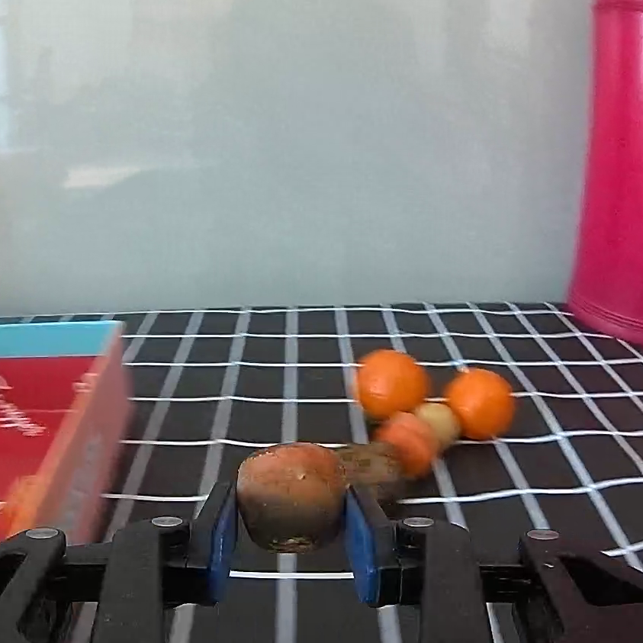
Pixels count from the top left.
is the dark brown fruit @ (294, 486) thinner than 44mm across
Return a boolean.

true

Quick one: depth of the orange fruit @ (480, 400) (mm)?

294mm

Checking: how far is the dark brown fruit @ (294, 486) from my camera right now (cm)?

12.9cm

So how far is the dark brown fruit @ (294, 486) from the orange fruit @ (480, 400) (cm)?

19.4cm

